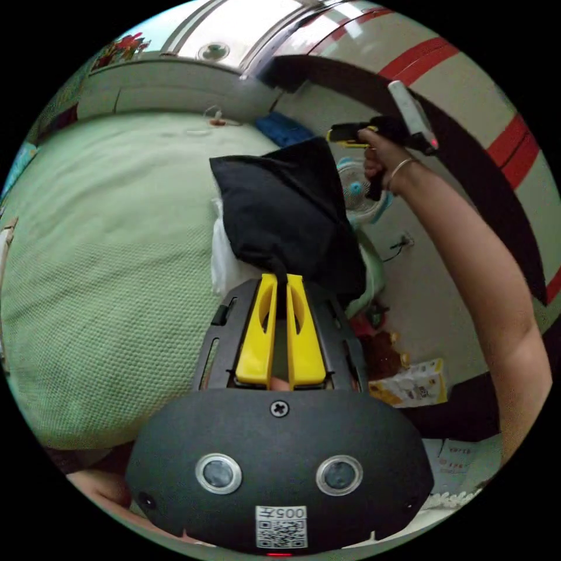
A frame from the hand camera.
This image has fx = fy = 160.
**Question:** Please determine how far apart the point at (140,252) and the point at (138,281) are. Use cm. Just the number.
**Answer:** 6.6

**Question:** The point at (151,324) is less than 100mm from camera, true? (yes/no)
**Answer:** no

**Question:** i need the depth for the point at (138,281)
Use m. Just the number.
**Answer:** 0.212

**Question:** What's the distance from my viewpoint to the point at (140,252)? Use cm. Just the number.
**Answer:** 23.4

